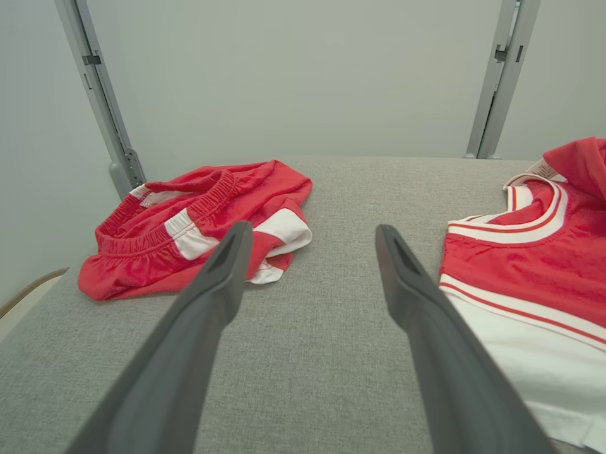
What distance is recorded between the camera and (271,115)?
2.659ft

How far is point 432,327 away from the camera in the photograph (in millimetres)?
70

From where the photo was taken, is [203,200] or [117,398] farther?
[203,200]

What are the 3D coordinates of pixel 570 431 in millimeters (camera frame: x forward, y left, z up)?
(170, -154, -118)

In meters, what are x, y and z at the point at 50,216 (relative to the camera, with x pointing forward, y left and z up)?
(0.615, 0.514, 0.021)

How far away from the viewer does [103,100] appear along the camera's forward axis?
782mm

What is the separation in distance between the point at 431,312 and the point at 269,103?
805mm

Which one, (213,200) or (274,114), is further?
(274,114)

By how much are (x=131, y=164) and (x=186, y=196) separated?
2.300ft

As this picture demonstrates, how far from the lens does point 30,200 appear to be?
57.0cm

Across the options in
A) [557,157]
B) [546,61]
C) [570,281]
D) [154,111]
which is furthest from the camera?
[154,111]

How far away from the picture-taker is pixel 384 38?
68.3cm

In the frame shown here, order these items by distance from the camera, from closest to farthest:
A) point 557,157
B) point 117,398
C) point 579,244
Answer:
point 117,398
point 579,244
point 557,157

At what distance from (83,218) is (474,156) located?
986 mm

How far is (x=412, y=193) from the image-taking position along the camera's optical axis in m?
0.371

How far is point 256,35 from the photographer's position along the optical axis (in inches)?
27.81

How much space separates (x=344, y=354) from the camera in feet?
0.699

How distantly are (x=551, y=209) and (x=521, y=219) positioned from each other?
35 mm

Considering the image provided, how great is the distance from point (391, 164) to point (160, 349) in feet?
1.452

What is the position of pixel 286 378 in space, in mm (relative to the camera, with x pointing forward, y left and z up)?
(202, 11, -99)

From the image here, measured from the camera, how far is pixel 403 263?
0.295 feet

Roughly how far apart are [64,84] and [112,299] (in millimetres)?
624

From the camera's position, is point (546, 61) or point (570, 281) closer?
point (570, 281)
